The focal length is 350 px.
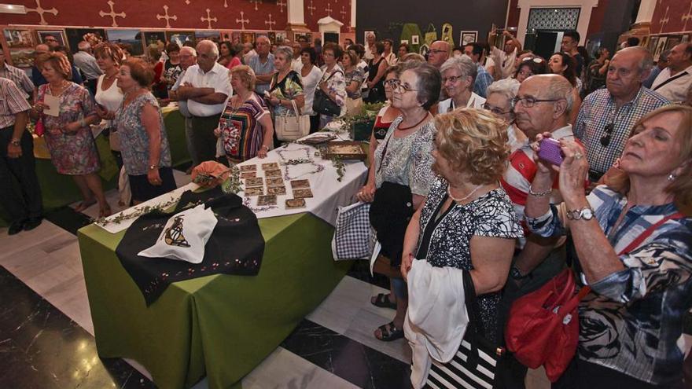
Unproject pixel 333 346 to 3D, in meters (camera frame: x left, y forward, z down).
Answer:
(0.08, 2.26, 0.98)

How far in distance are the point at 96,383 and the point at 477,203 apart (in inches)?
90.1

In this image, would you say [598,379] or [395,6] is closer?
[598,379]

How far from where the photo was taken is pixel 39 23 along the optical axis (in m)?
6.12

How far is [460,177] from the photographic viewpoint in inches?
49.9

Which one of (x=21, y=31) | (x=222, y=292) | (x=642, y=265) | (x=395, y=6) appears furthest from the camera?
(x=395, y=6)

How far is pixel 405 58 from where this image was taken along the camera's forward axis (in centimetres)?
298

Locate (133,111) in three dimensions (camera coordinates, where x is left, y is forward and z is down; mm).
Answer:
(1642, 2719, -643)

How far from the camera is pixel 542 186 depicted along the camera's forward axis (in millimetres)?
1249

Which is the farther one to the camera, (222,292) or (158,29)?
(158,29)

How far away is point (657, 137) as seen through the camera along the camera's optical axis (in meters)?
1.02

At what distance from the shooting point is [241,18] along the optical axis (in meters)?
9.98

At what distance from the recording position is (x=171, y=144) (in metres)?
5.02

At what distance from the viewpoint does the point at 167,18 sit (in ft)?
26.9

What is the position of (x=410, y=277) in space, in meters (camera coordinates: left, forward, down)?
(-0.24, 1.28, 0.30)

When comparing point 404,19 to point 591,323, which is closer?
point 591,323

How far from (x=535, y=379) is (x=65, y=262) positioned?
3.71 m

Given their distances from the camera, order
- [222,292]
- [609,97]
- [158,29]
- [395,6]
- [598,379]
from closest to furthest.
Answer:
[598,379], [222,292], [609,97], [158,29], [395,6]

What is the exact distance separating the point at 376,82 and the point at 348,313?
5737 millimetres

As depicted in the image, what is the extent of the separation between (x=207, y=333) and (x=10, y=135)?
3.18 meters

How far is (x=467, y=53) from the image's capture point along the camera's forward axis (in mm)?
5984

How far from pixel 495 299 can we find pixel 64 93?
3.77 m

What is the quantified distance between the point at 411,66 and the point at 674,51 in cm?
365
